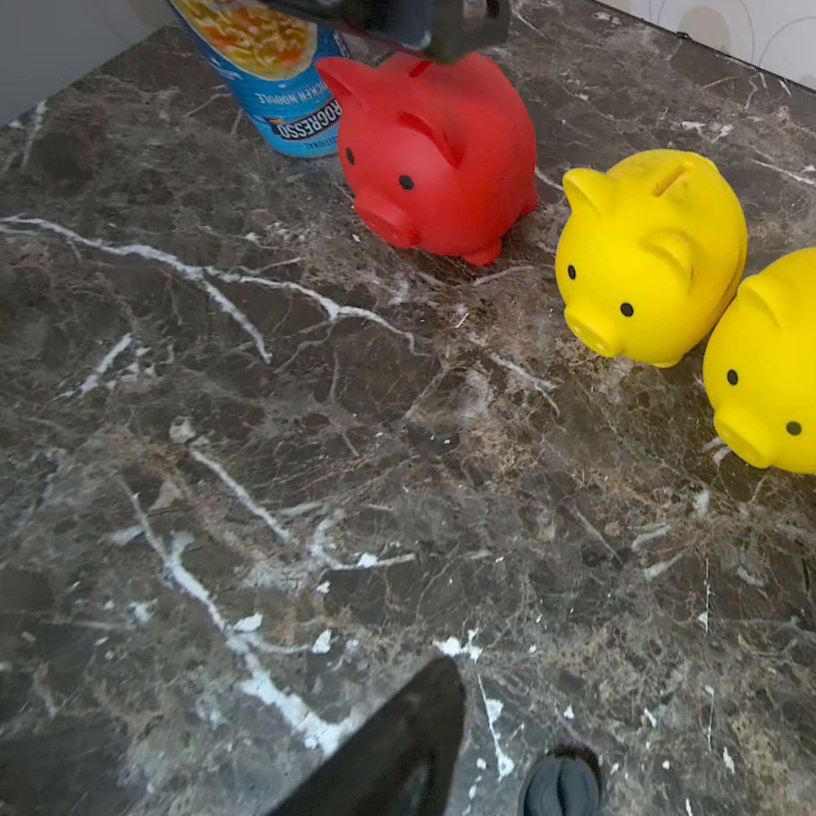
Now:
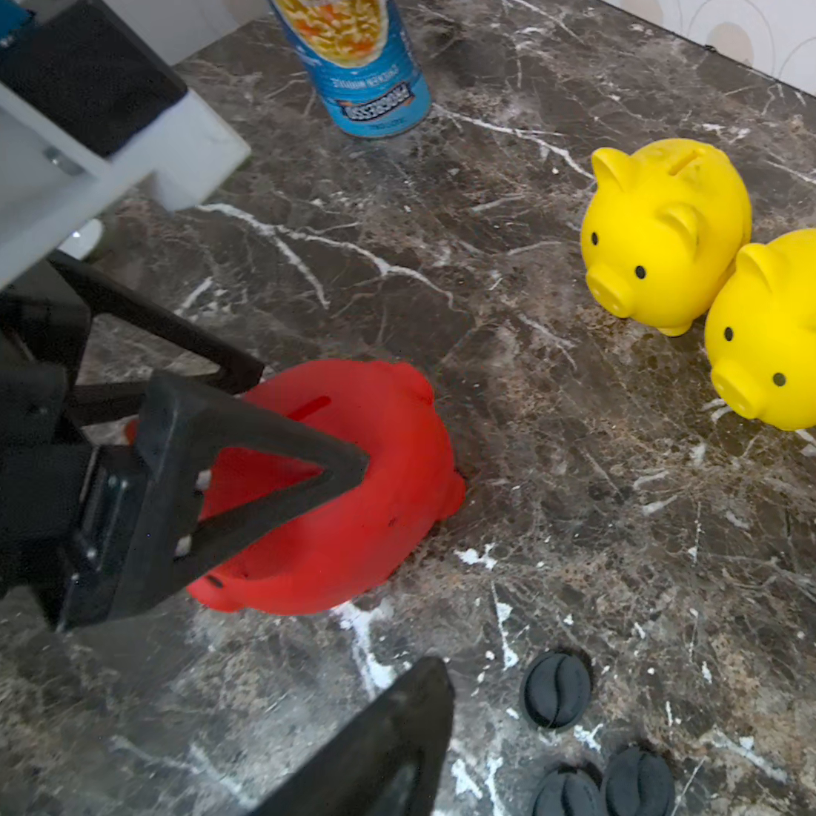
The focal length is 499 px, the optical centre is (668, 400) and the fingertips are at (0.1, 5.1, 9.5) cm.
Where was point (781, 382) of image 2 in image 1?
[796, 430]
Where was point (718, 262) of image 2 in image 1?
[714, 290]
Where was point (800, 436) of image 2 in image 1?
[814, 475]
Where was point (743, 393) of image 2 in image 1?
[753, 442]
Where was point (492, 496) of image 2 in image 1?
[472, 572]
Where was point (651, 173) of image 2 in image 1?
[633, 195]
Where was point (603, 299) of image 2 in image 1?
[586, 337]
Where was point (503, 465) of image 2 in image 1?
[483, 534]
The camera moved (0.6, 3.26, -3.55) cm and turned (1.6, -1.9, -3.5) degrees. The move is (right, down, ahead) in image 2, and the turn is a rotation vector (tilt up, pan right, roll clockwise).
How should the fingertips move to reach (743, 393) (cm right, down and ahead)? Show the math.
In image 1: (753, 442)
Lens distortion: small
With the camera's turn undone = (753, 442) rotated by (-1.6, 1.9, 3.5) degrees = (767, 462)
Shift in y = 462 − 393 = 69 px
Pixels from centre = 462 − 400 = 62 px
Depth = (focal length × move down − pixels from centre × move ahead) ÷ shift = (499 × 3.26 − 62 × (-3.55)) ÷ 69 = (1626.74 − (-220.1)) ÷ 69 = 1846.84 ÷ 69 = 26.8 cm
Right of the camera = (x − centre x) × depth ÷ focal length = (743 − 668) × 26.8 ÷ 499 = 4.0 cm
Down from the camera = (y − centre y) × depth ÷ focal length = (393 − 400) × 26.8 ÷ 499 = -0.4 cm
Offset = (right, down, depth) − fingertips = (4.0, -0.4, 26.8) − (0.1, 5.1, 9.5) = (3.9, -5.5, 17.3) cm
Between the fingers? no
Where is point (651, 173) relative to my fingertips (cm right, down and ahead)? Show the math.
In image 1: (633, 195)
Lens distortion: small, but non-square pixels can throw off triangulation
Estimated depth ≈ 28.6 cm
Right of the camera ≈ -1.0 cm
Down from the camera ≈ -12.1 cm
Offset = (right, down, depth) − fingertips = (-1.0, -12.1, 28.6) − (0.1, 5.1, 9.5) = (-1.1, -17.2, 19.1) cm
Between the fingers? no
